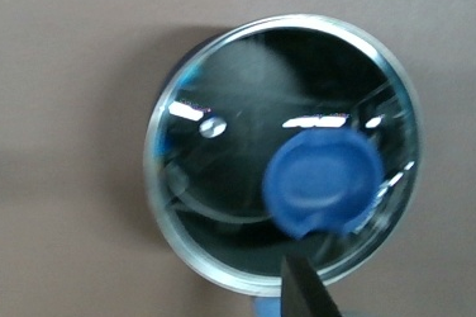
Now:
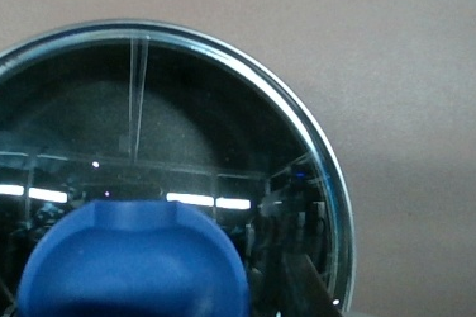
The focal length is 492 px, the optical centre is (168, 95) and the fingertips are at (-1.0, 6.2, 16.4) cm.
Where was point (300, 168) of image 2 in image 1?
[380, 92]
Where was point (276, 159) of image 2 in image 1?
[361, 89]
